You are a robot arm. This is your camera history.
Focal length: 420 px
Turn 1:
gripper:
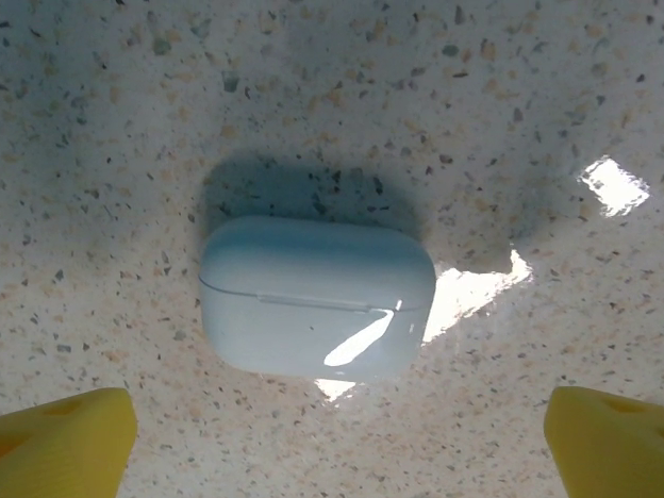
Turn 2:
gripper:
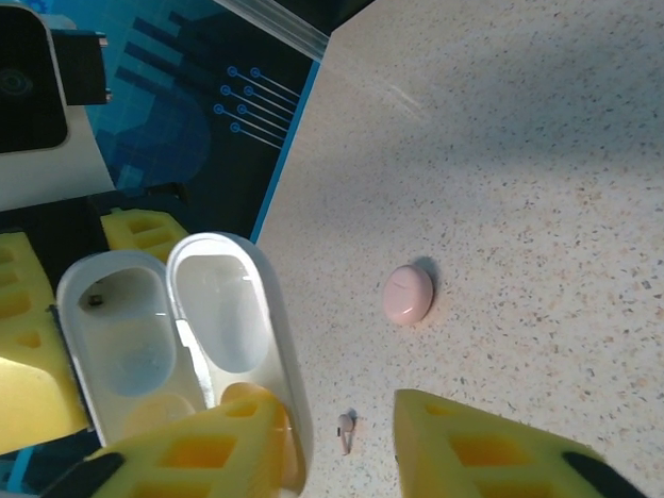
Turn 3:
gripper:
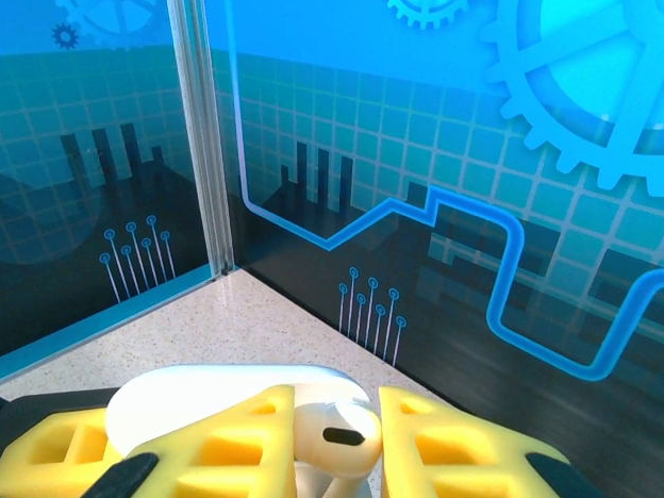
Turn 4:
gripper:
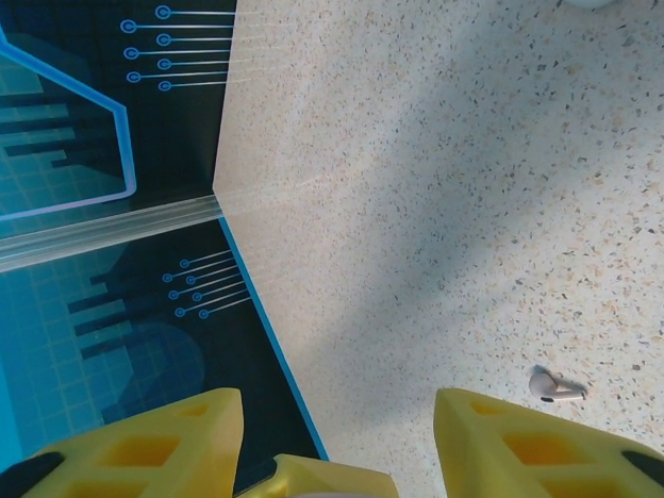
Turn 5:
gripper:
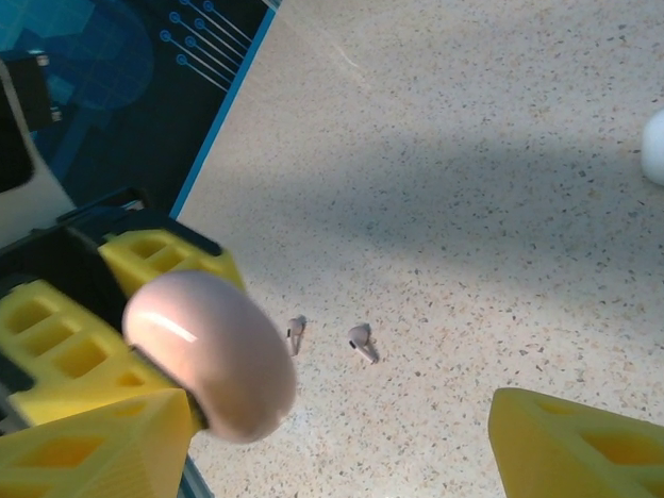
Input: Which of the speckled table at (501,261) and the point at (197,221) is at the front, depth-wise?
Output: The speckled table at (501,261)
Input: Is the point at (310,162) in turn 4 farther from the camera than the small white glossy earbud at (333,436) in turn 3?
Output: Yep
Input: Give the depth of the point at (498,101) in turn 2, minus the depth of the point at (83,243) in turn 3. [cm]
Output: -33.5 cm
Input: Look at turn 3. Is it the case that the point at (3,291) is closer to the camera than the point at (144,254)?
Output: Yep
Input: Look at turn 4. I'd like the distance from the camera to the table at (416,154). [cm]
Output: 30.9 cm
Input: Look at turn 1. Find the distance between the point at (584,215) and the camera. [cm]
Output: 10.9 cm
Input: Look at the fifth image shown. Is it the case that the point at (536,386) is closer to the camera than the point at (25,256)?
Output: Nope
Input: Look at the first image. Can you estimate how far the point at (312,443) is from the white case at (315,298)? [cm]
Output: 7.5 cm
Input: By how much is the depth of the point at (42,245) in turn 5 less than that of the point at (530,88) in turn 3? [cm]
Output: 23.5 cm
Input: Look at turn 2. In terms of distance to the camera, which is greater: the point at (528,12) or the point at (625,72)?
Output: The point at (528,12)
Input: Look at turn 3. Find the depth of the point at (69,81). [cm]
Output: 57.8 cm
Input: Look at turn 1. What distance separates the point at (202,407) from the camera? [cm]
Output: 14.3 cm
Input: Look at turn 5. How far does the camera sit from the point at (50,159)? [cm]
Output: 65.7 cm
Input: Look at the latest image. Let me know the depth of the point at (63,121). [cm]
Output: 65.8 cm
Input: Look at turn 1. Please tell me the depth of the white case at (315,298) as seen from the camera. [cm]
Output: 10.1 cm
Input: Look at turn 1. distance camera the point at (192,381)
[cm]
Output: 13.9 cm
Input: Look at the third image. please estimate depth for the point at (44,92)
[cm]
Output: 56.1 cm
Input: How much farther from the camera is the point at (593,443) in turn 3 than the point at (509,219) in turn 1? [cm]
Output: 34.0 cm
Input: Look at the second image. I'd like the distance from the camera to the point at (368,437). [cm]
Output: 33.9 cm
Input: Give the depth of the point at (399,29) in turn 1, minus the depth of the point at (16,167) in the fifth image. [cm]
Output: -3.8 cm
